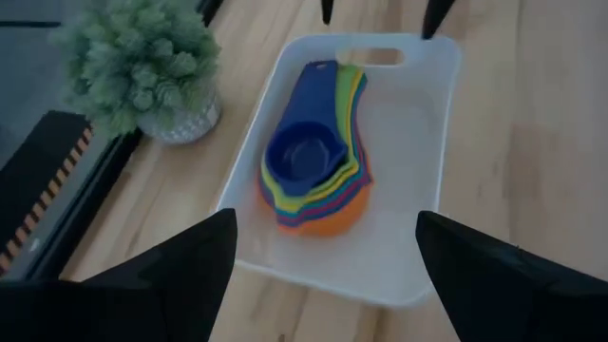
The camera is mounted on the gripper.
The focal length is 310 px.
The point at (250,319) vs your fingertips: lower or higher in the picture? The point at (250,319) is lower in the picture.
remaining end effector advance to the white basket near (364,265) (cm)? About 10.0 centimetres along the axis.
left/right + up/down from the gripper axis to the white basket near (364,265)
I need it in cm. The sideways and vertical offset from the gripper's axis to the white basket near (364,265) is 3.4 centimetres to the right and 9.0 centimetres down.
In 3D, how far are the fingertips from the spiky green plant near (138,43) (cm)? The fingertips are 22.6 centimetres from the spiky green plant near (138,43).
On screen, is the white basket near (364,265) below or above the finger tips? The white basket near (364,265) appears below the finger tips in the frame.
